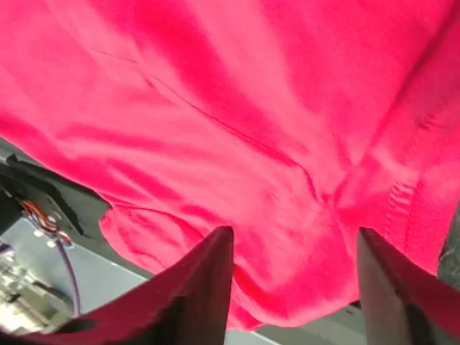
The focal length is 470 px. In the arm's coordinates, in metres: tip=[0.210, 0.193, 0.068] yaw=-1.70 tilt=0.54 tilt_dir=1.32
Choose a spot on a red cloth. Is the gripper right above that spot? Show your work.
Red cloth: pixel (290, 62)
Going straight down, the gripper lands at: (360, 143)
Gap right in the picture ≈ -0.031 m
Gap up in the picture ≈ 0.026 m
Picture right, in the arm's axes = (cos(yaw), sin(yaw)) = (cos(-1.70), sin(-1.70)) = (-0.129, -0.992)
Picture up, in the arm's axes = (-sin(yaw), cos(yaw)) = (0.992, -0.129)
Move = gap right * picture right + gap up * picture up = -0.031 * (-0.129, -0.992) + 0.026 * (0.992, -0.129) = (0.030, 0.027) m
Target = tip + move = (0.210, 0.193) + (0.030, 0.027) = (0.240, 0.220) m
Length of the move = sqrt(0.030^2 + 0.027^2) = 0.040 m
Lined up (within 0.02 m)? 0.040 >= 0.02, so no
